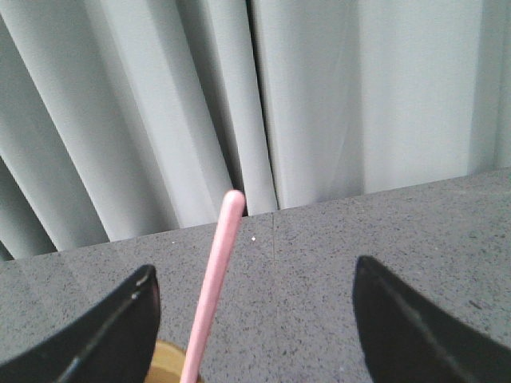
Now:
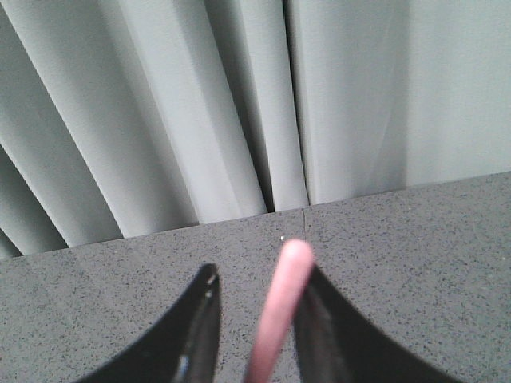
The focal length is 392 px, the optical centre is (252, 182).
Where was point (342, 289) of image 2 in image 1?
[302, 277]
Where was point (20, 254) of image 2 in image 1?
[12, 258]
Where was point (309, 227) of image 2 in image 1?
[277, 227]
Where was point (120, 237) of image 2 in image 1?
[107, 241]
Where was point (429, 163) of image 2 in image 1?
[383, 172]
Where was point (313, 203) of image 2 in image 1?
[282, 208]
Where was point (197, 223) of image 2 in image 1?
[178, 228]
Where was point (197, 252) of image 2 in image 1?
[177, 251]
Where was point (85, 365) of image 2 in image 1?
hidden
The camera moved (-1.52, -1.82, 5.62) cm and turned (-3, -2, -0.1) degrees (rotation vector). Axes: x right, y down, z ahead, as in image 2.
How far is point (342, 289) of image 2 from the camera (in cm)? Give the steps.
In image 1: (302, 277)
Lens distortion: small
Without the rotation = (302, 277) rotated by (3, 2, 0.1) degrees = (315, 256)
Parallax in y = 256 - 289 = -33 px
Pixels from centre = 256 - 182 = 74 px
Depth = (focal length × move down - pixels from centre × move ahead) / parallax = (392 × (-1.82) - 74 × 5.62) / (-33) = (-713.44 - 415.88) / (-33) = -1129.32 / (-33) = 34.2 cm
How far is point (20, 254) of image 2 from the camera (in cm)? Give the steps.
In image 1: (12, 258)
Lens distortion: small
Without the rotation = (12, 258) rotated by (3, 2, 0.1) degrees = (32, 235)
Parallax in y = 235 - 254 = -19 px
Pixels from centre = 235 - 182 = 53 px
Depth = (focal length × move down - pixels from centre × move ahead) / parallax = (392 × (-1.82) - 53 × 5.62) / (-19) = (-713.44 - 297.86) / (-19) = -1011.3 / (-19) = 53.2 cm
